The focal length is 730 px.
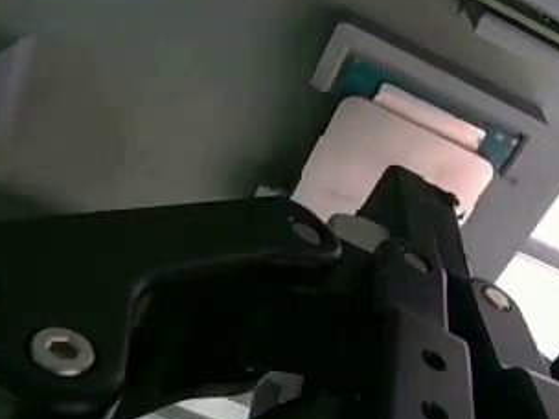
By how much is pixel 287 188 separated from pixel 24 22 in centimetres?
7.7

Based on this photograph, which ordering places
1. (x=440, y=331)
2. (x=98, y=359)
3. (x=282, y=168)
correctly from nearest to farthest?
(x=98, y=359), (x=440, y=331), (x=282, y=168)

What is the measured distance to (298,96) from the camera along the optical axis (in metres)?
0.191

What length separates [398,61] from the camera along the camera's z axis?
6.75 inches

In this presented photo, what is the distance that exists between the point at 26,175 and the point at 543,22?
14.4 cm

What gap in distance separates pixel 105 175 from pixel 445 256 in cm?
11.1

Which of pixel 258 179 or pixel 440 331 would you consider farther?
pixel 258 179

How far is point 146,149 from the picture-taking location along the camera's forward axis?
0.669ft

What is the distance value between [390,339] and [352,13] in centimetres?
10.9

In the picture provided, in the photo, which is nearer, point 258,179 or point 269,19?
point 269,19

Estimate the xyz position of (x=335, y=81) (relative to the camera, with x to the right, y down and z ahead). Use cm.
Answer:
(1.4, -3.0, 17.5)

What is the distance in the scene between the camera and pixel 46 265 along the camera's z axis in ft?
0.274

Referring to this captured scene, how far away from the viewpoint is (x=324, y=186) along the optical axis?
186 mm

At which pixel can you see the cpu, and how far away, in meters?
(365, 153), 0.180 meters

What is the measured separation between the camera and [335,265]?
0.115 metres

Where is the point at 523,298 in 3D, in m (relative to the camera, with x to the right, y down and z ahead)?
(0.075, 0.027, 0.217)

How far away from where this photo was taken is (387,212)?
0.149 metres

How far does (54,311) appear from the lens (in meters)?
0.077
